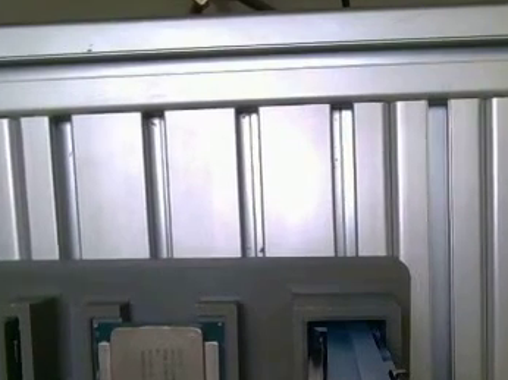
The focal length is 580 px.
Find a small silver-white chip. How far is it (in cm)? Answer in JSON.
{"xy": [159, 363], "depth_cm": 22.8}
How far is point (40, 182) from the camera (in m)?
0.243
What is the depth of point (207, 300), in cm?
23.8
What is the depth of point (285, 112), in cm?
24.2
